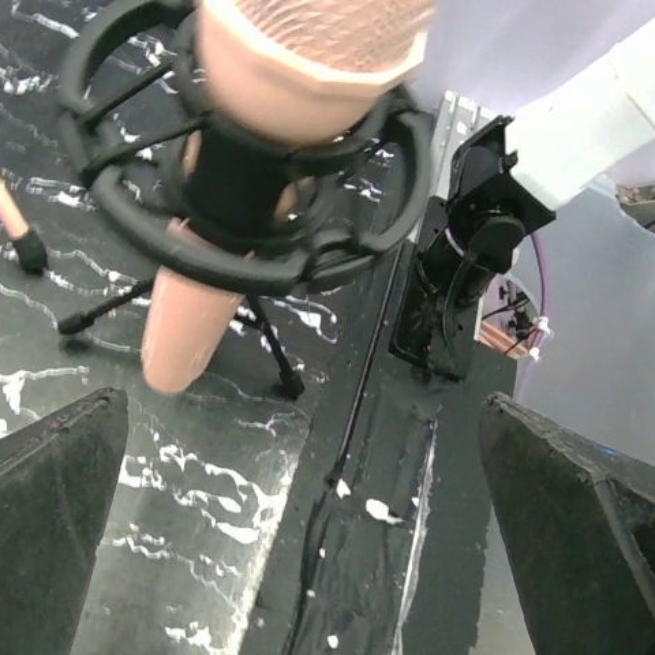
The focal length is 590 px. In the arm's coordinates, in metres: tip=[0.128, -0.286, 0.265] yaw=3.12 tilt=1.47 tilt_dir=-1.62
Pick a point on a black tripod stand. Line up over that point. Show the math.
Black tripod stand: pixel (73, 324)
Spot straight below the gripper: (173, 586)
Error right in the picture ≈ -0.091 m
Error up in the picture ≈ 0.161 m
Picture right, in the arm's axes = (cos(yaw), sin(yaw)) = (cos(3.12), sin(3.12)) = (-1.000, 0.022)
Picture up, in the arm's axes = (-sin(yaw), cos(yaw)) = (-0.022, -1.000)
Move = error right · picture right + error up · picture up = -0.091 · (-1.000, 0.022) + 0.161 · (-0.022, -1.000) = (0.087, -0.163) m
New position = tip + move = (0.128, -0.286) + (0.087, -0.163) = (0.215, -0.449) m
Distance to move = √(0.087² + (-0.163)²) = 0.185 m
Lined up already (within 0.02 m)? 0.185 ≥ 0.02, so no
